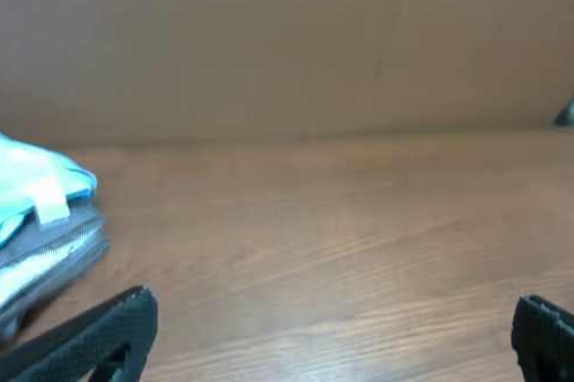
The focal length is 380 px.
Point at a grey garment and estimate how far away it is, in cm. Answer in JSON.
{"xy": [31, 274], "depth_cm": 34.8}
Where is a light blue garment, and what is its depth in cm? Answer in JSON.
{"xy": [8, 164], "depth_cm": 37.1}
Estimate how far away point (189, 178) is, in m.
0.581
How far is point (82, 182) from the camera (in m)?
0.408
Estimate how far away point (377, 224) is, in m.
0.575
